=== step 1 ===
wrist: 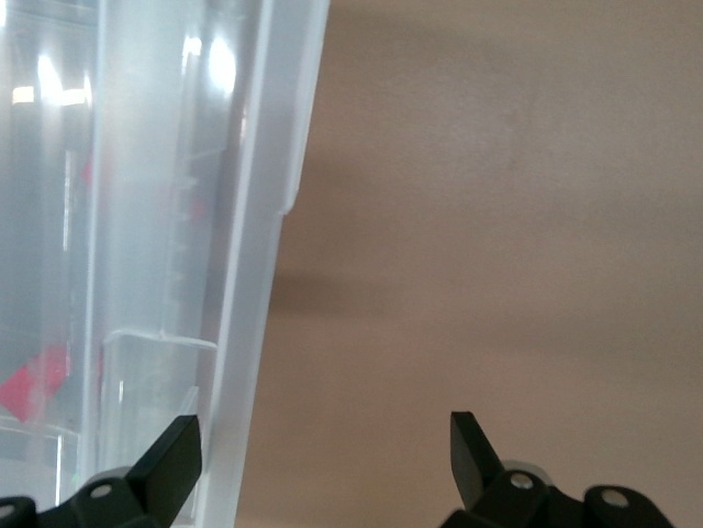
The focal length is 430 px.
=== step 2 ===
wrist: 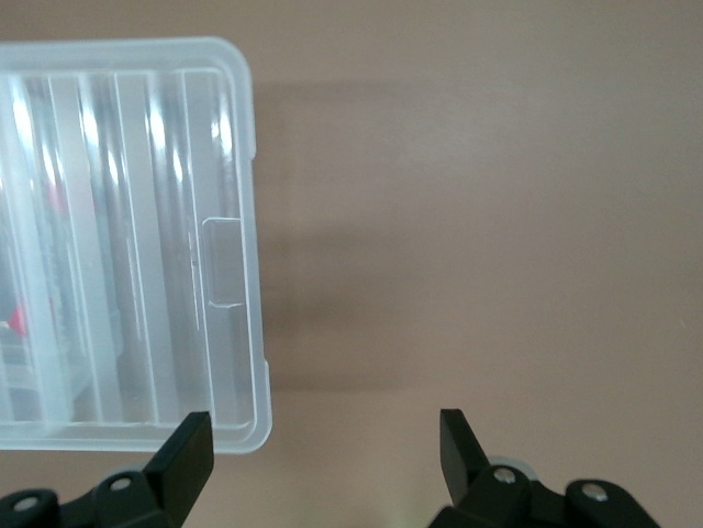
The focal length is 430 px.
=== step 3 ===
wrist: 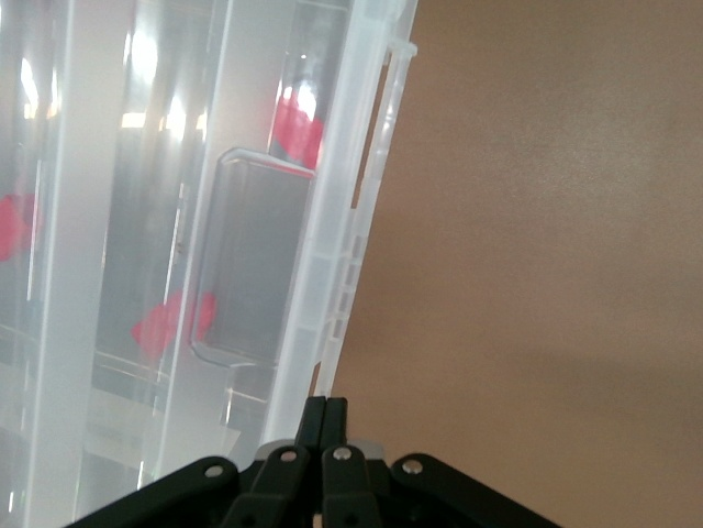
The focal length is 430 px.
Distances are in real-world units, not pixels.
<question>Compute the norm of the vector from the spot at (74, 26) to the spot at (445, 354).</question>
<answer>Around 30.9 cm</answer>
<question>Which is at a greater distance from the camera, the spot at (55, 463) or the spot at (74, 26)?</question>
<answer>The spot at (55, 463)</answer>
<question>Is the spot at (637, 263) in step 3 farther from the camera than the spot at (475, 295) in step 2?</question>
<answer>No</answer>
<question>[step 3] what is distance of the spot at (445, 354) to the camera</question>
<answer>Around 32.5 cm</answer>
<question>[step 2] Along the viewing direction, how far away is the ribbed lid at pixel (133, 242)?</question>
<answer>Around 44.1 cm</answer>
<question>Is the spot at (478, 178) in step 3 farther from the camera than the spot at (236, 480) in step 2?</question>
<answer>No</answer>
